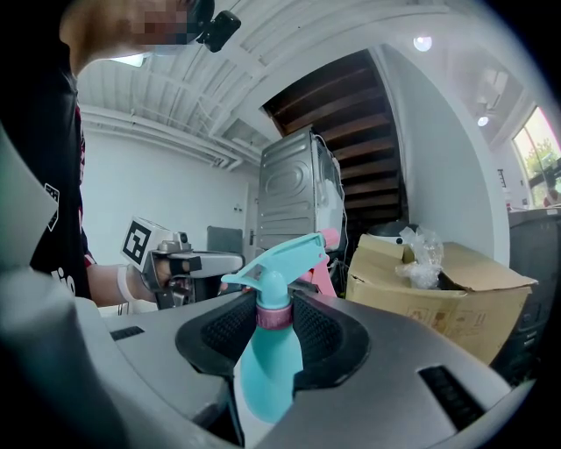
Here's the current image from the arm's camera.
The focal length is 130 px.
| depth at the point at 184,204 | 1717 mm |
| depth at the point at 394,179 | 1353 mm |
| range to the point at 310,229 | 702 mm |
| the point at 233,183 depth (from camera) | 2345 mm |
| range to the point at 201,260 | 157 mm |
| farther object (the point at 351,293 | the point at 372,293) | the point at 351,293 |
